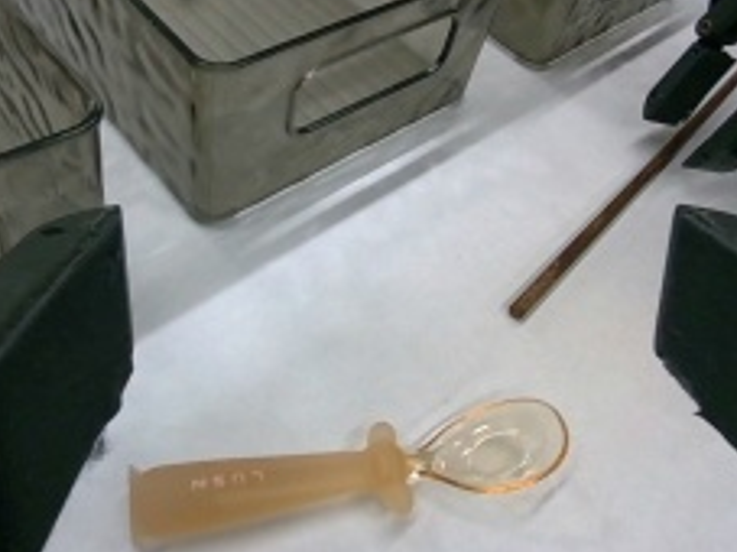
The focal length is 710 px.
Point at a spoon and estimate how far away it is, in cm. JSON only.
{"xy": [495, 449], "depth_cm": 22.2}
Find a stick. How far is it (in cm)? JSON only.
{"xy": [540, 287], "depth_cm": 26.5}
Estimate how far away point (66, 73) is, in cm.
19.7
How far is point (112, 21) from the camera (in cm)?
24.4
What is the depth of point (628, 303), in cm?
27.0
